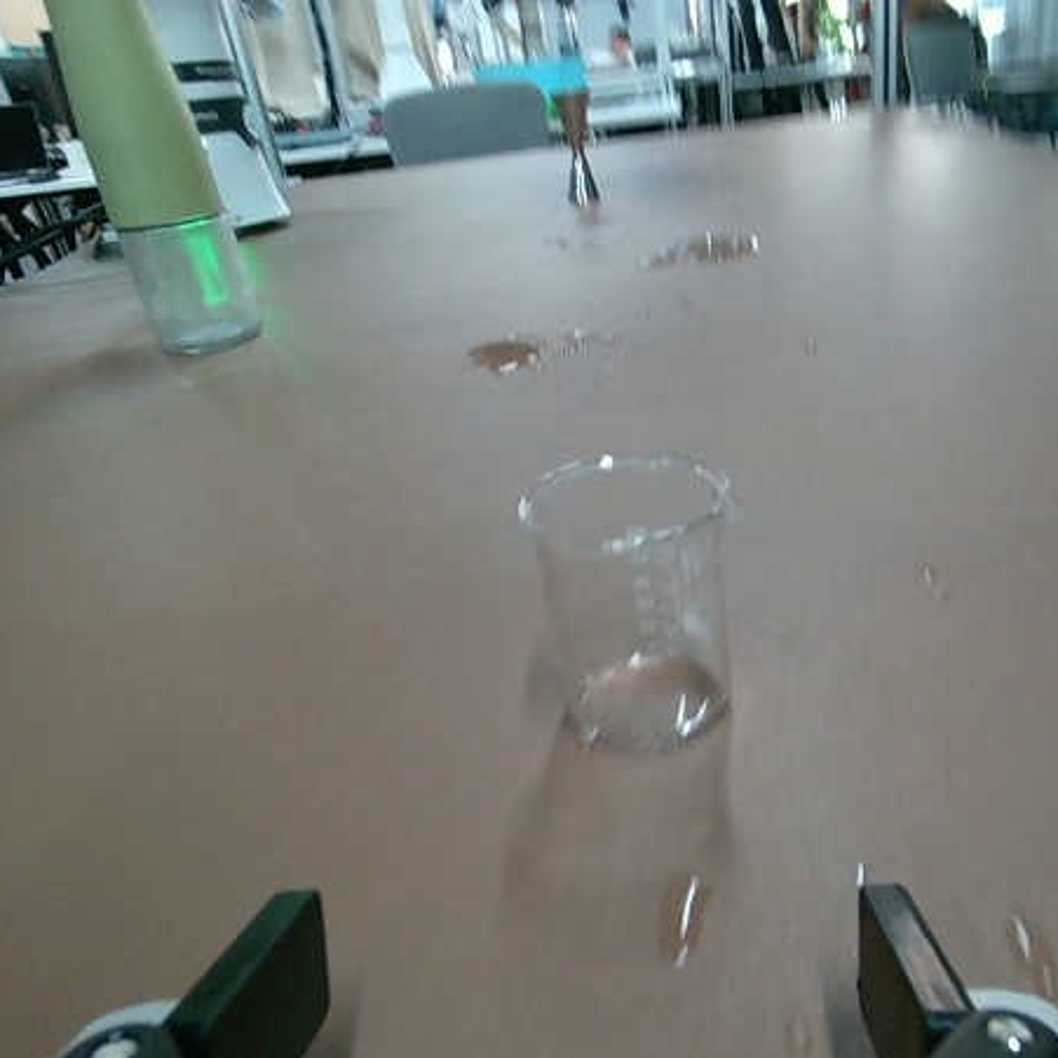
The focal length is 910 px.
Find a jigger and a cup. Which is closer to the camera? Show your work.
Jigger: at (585, 181), depth ≈ 108.2 cm
Cup: at (627, 564), depth ≈ 21.3 cm
Compare the depths: 21.3 < 108.2
Closer: cup
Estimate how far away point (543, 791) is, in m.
0.219
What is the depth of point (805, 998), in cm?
16.4
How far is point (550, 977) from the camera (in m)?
0.174
